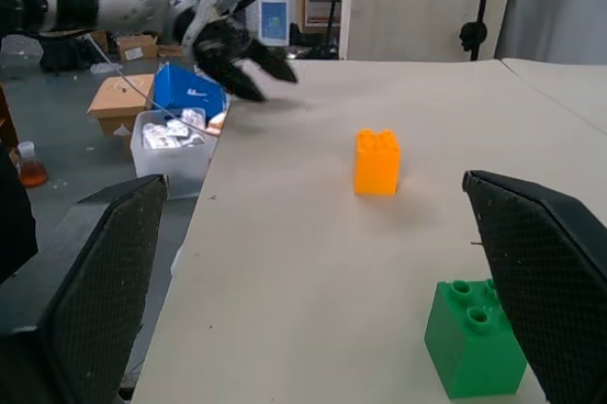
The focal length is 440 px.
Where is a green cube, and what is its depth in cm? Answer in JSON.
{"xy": [474, 337], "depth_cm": 17.3}
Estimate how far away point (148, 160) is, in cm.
155.3
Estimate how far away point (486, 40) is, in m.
1.215
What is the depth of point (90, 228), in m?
0.070
